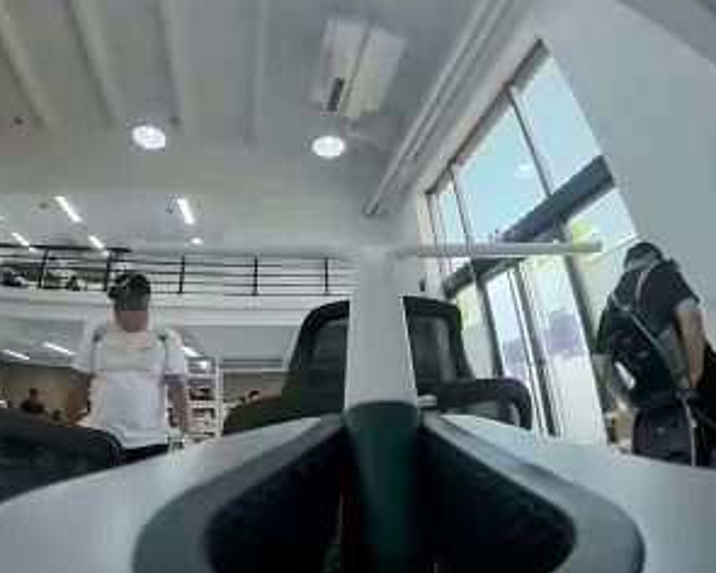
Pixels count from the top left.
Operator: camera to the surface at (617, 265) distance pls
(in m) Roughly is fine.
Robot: The surface at (617, 265) sits about 2.83 meters away.
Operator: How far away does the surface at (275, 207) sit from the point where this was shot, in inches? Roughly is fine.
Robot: 241 inches, roughly.
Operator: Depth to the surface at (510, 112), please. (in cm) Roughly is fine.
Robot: Looks like 394 centimeters.
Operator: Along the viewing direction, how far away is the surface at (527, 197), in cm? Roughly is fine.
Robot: 380 centimeters from the camera.
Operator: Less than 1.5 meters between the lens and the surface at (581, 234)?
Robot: no
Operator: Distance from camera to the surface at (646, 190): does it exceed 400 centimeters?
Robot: no
